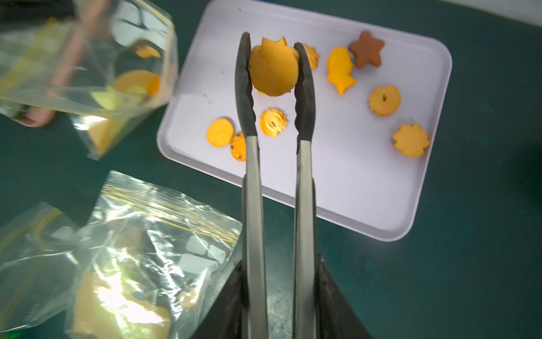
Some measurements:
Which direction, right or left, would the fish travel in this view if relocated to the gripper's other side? left
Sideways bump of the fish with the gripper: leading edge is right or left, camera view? right
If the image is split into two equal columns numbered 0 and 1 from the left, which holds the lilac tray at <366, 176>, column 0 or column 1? column 1
